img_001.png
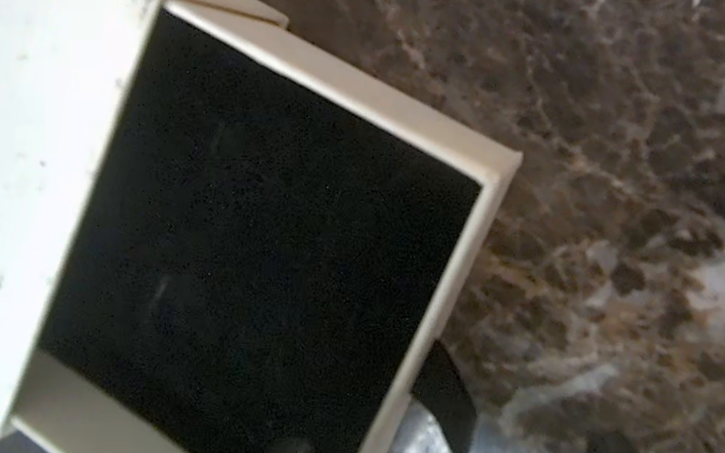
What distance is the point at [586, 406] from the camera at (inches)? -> About 4.5 inches
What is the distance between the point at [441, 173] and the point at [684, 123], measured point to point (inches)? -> About 1.8 inches
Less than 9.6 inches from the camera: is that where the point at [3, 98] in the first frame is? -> Yes
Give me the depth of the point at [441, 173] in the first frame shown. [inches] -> About 3.5 inches
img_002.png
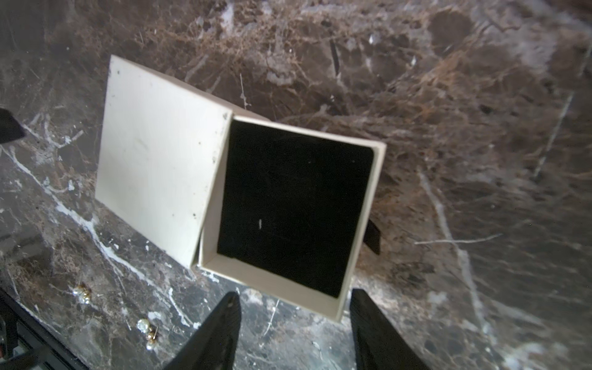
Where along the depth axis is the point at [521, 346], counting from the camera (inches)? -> About 3.8 inches
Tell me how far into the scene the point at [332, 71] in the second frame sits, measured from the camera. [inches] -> About 4.2 inches
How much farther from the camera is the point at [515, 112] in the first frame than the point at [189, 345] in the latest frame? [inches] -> 1.9 inches
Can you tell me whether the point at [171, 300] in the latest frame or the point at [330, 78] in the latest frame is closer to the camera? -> The point at [330, 78] in the latest frame
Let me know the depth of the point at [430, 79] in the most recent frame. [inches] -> About 3.7 inches
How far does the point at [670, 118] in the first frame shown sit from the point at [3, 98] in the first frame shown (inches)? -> About 4.5 inches
